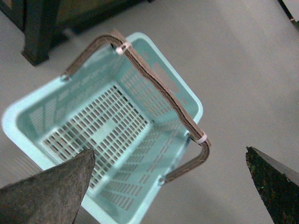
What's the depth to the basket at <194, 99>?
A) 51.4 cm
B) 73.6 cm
A)
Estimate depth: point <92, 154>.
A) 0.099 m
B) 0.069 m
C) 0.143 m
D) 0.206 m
A)
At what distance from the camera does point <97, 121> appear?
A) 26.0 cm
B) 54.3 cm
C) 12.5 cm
B)
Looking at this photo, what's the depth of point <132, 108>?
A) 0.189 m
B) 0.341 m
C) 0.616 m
C)
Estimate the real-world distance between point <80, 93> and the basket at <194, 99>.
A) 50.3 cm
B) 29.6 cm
B)
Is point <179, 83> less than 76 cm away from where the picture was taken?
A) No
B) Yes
B)
